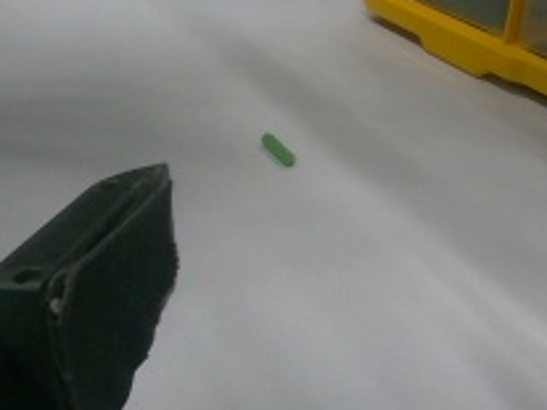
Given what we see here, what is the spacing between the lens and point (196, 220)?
25.6 centimetres

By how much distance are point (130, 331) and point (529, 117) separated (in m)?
0.285

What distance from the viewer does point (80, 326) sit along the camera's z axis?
0.238ft

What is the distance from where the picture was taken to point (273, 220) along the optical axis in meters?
0.252

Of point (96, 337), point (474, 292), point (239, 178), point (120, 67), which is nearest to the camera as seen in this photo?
point (96, 337)

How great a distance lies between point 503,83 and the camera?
0.341 meters

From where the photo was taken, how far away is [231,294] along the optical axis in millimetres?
221

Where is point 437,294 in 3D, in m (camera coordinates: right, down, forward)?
(0.062, 0.034, 0.213)

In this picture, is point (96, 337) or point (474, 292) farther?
point (474, 292)

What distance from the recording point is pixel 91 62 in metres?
0.389

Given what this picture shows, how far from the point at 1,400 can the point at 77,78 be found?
1.079ft

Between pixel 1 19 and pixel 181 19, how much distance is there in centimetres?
13.8

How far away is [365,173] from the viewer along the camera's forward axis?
0.276 meters

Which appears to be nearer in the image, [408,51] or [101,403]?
[101,403]

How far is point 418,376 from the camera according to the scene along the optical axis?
0.186 m

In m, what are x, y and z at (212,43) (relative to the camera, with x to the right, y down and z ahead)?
(-0.042, -0.113, 0.404)

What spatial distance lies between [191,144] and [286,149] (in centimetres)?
5.0

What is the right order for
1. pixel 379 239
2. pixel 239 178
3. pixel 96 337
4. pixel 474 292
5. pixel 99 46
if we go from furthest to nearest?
pixel 99 46
pixel 239 178
pixel 379 239
pixel 474 292
pixel 96 337

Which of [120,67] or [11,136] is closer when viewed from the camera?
[11,136]

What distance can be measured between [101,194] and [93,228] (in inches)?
0.43

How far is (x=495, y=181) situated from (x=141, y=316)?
8.63 inches

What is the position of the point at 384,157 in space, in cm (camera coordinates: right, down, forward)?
(5.6, -2.4, 28.6)

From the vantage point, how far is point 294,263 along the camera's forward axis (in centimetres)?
23.1
